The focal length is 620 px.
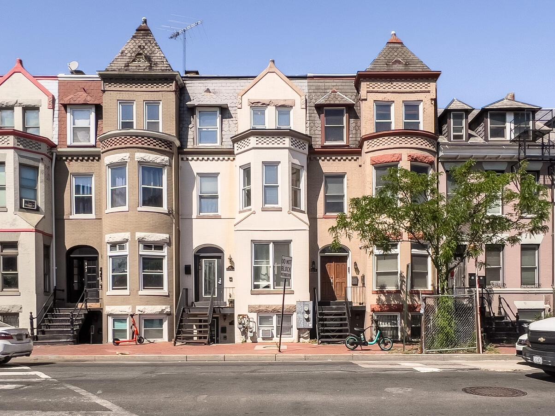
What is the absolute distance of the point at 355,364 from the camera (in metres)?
16.1

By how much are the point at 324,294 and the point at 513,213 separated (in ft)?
27.1

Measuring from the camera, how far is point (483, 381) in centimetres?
1282

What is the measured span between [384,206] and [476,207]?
283 centimetres

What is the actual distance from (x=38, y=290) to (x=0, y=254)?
197 centimetres

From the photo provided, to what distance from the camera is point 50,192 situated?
986 inches

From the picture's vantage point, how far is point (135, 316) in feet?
78.1

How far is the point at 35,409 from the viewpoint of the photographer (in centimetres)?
980

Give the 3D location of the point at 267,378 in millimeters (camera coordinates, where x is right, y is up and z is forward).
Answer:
(-217, -3565, 12983)

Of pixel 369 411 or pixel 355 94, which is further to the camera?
pixel 355 94

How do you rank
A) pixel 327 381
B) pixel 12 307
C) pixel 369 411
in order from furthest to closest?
pixel 12 307
pixel 327 381
pixel 369 411

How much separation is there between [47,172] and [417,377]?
17671 millimetres

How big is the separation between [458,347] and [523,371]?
149 inches

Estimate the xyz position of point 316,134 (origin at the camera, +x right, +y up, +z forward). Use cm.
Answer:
(164, 309, 2626)

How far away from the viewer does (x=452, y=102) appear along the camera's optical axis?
26739 millimetres

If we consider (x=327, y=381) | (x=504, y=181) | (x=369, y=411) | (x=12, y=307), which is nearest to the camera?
(x=369, y=411)

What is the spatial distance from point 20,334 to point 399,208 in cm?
1131

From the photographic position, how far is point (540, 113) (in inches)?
1203

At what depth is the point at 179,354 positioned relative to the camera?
18.7 metres

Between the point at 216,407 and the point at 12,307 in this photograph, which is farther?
the point at 12,307

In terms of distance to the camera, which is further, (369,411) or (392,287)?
(392,287)

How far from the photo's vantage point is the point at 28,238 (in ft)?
77.3

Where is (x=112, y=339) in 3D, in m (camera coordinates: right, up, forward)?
(-6.36, -5.07, 23.83)
